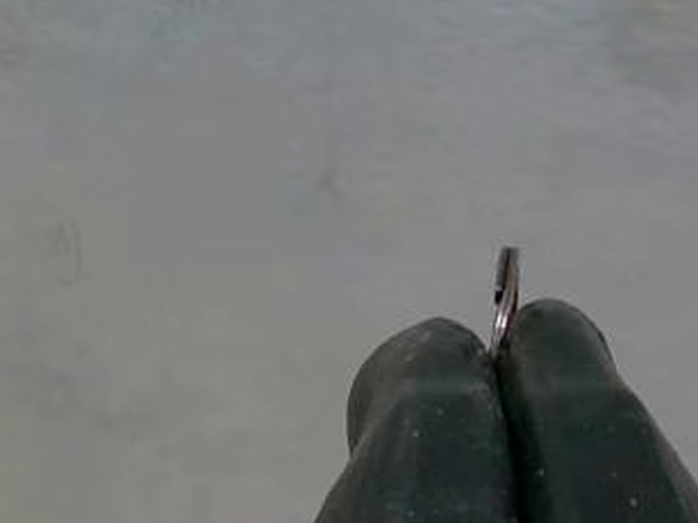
the spot at pixel (135, 151)-the spot at pixel (292, 44) closer to camera ... spot at pixel (292, 44)
farther of the spot at pixel (462, 485) and the spot at pixel (67, 121) ... spot at pixel (67, 121)
depth order the spot at pixel (205, 510) vs the spot at pixel (524, 53) - farther ... spot at pixel (205, 510)
